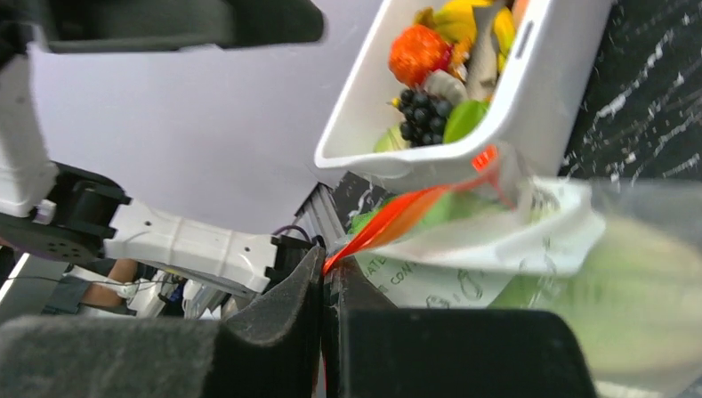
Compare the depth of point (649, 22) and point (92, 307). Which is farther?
Point (92, 307).
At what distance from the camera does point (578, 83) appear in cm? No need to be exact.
40 cm.
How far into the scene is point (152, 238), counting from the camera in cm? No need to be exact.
45 cm.
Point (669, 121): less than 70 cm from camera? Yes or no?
Yes.
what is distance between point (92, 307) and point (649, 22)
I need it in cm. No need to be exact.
168 cm.
